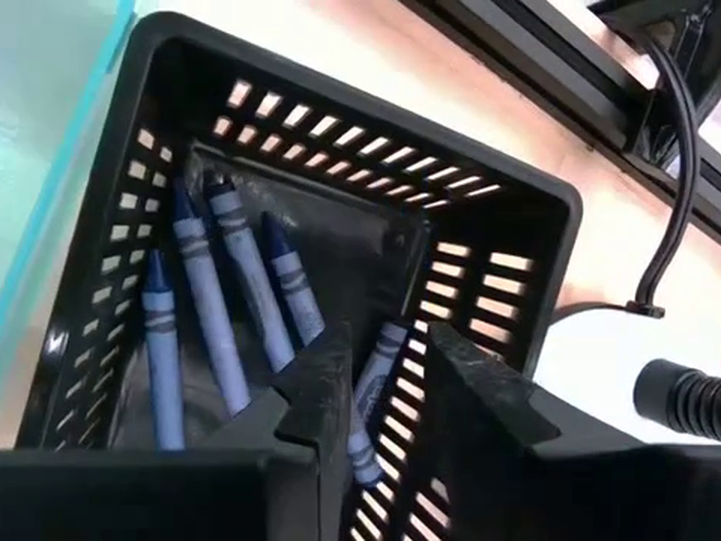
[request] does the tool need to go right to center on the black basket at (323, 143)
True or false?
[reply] False
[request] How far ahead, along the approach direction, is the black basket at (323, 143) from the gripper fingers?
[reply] 3.5 cm.
